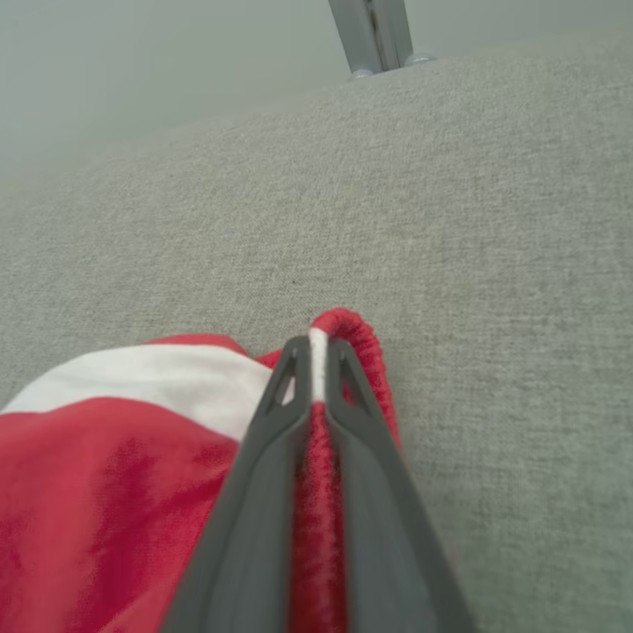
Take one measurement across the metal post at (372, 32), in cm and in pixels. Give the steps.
Real size ≈ 7.5 cm
Edges: (340, 39), (408, 26)
Apparent size = √((408 − 340)² + (39 − 26)²) = 69 px
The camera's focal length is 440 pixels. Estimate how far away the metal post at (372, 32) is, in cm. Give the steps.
Distance from the camera = focal length × real size / apparent size = 440 × 7.5 / 69 = 47.8 cm
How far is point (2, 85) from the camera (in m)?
0.631
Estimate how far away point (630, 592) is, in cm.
7.8
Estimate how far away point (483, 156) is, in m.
0.158
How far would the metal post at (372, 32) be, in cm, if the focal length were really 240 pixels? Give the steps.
Distance from the camera = focal length × real size / apparent size = 240 × 7.5 / 69 = 26.1 cm
